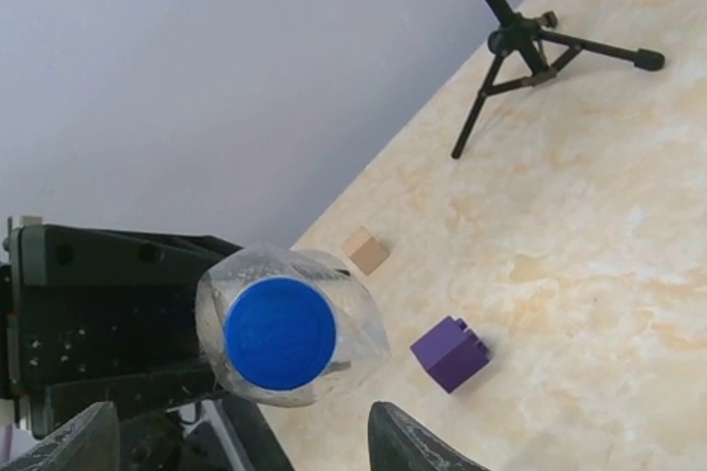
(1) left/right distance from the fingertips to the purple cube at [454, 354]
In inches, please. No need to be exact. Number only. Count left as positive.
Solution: -5
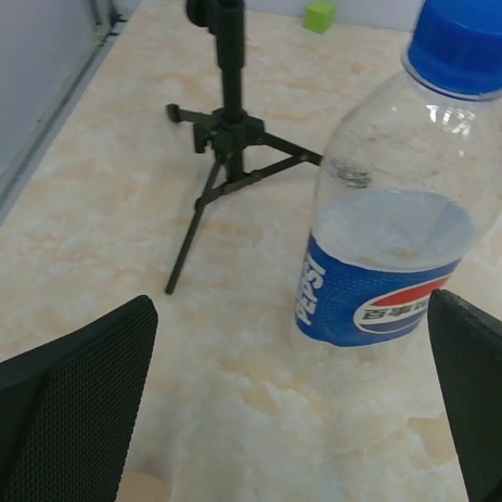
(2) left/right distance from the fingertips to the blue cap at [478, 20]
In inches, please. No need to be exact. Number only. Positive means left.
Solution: -2
